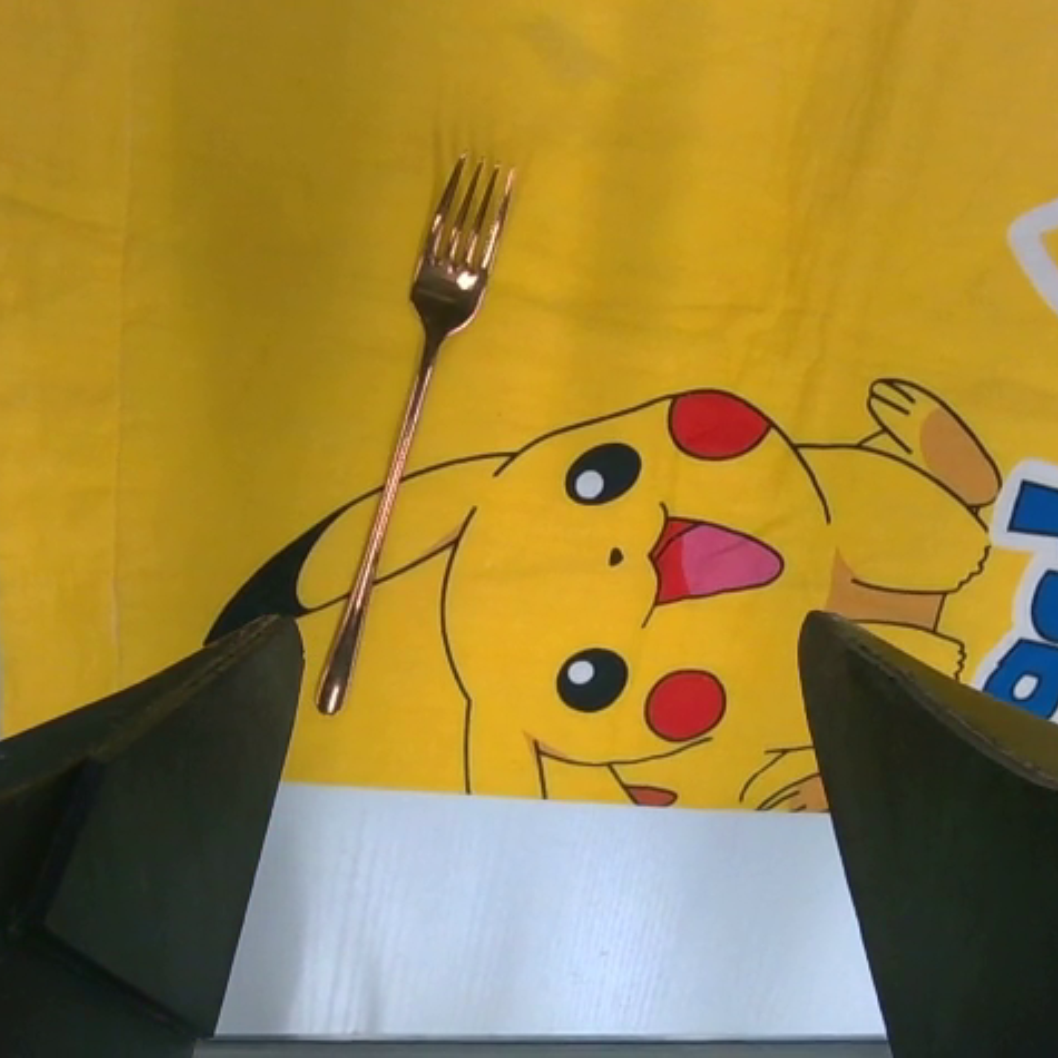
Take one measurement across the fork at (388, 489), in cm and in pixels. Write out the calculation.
Real size ≈ 21.2 cm
Edge pixels: (323, 713), (485, 162)
Size in pixels = √((485 - 323)² + (713 - 162)²) = 574 px
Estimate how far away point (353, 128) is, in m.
0.273
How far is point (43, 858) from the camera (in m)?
0.076
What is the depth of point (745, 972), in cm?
42.6
